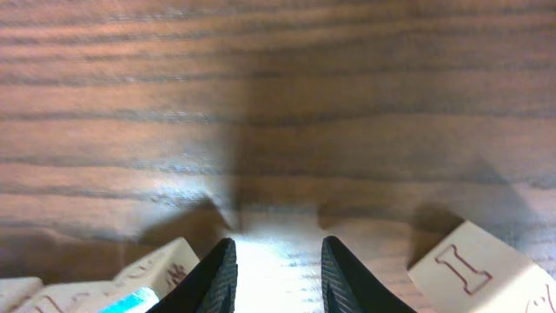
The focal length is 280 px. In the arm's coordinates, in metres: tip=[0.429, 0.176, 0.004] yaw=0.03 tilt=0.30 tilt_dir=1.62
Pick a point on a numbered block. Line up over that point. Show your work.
Numbered block: pixel (473, 276)
Going straight down, the gripper lands at: (275, 242)
Error right in the image ~ 0.061 m
Error up in the image ~ -0.001 m
Image right, in the arm's axes = (cos(yaw), sin(yaw)) = (cos(0.03), sin(0.03)) = (1.000, 0.030)
Image up, in the arm's axes = (-sin(yaw), cos(yaw)) = (-0.030, 1.000)
Move = error right * image right + error up * image up = 0.061 * (1.000, 0.030) + (-0.001) * (-0.030, 1.000) = (0.061, 0.001) m
Target = tip + move = (0.429, 0.176) + (0.061, 0.001) = (0.490, 0.177) m
Distance to move = sqrt(0.061**2 + 0.001**2) = 0.061 m
Lined up already (within 0.02 m)? 0.061 >= 0.02, so no
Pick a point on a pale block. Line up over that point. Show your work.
Pale block: pixel (61, 298)
Going straight down, the gripper lands at: (275, 242)
Error right in the image ~ -0.078 m
Error up in the image ~ -0.018 m
Image right, in the arm's axes = (cos(yaw), sin(yaw)) = (cos(0.03), sin(0.03)) = (1.000, 0.030)
Image up, in the arm's axes = (-sin(yaw), cos(yaw)) = (-0.030, 1.000)
Move = error right * image right + error up * image up = -0.078 * (1.000, 0.030) + (-0.018) * (-0.030, 1.000) = (-0.077, -0.020) m
Target = tip + move = (0.429, 0.176) + (-0.077, -0.020) = (0.352, 0.156) m
Distance to move = sqrt((-0.077)**2 + (-0.020)**2) = 0.080 m
Lined up already (within 0.02 m)? 0.080 >= 0.02, so no
